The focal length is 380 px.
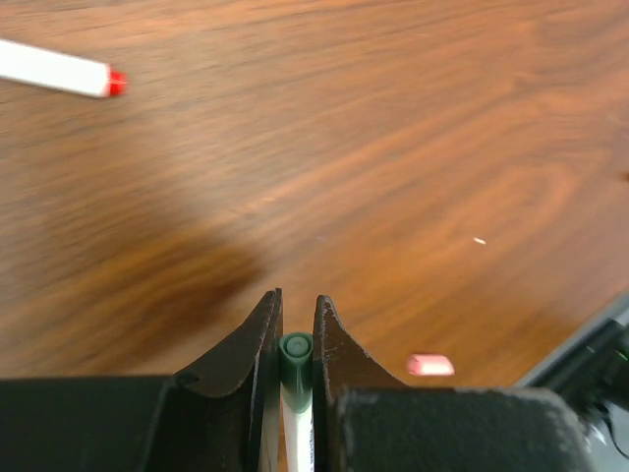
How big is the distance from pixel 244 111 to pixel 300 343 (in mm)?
88

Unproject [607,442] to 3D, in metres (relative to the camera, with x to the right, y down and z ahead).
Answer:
(0.334, 0.237, 0.442)

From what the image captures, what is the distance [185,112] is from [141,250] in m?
0.052

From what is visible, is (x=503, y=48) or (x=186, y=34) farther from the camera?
(x=503, y=48)

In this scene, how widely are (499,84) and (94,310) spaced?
23.0cm

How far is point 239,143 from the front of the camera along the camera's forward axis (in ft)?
0.486

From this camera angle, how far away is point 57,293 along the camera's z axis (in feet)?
0.425

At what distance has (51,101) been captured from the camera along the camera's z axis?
0.115 m

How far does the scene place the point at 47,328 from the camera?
0.131 m

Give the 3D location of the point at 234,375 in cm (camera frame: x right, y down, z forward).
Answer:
(-1.7, 2.6, 7.4)

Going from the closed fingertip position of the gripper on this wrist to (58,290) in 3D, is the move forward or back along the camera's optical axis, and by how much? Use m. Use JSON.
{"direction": "back", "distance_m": 0.019}

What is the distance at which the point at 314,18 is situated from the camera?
15.0 cm

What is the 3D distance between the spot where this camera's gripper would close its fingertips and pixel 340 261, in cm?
4.8

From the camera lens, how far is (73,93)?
0.384 feet

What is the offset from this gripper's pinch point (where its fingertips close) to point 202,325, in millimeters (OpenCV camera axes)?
(-42, 12, 13)

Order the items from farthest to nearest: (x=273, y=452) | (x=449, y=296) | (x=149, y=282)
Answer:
1. (x=449, y=296)
2. (x=149, y=282)
3. (x=273, y=452)

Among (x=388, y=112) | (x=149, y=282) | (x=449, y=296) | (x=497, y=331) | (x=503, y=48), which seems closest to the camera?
(x=149, y=282)

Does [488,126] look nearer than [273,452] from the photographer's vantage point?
No

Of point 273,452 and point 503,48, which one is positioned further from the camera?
point 503,48

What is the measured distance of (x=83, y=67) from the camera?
111 millimetres

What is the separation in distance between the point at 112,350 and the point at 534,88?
0.873 ft

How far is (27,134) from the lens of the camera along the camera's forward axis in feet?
0.374

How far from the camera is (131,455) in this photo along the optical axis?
3.2 cm

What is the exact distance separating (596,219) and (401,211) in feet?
0.762

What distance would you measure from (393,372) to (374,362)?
167 millimetres

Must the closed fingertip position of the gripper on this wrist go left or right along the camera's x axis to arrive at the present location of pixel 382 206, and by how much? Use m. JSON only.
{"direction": "right", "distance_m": 0.040}

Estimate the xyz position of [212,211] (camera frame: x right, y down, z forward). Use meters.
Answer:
(-0.042, -0.011, 0.150)
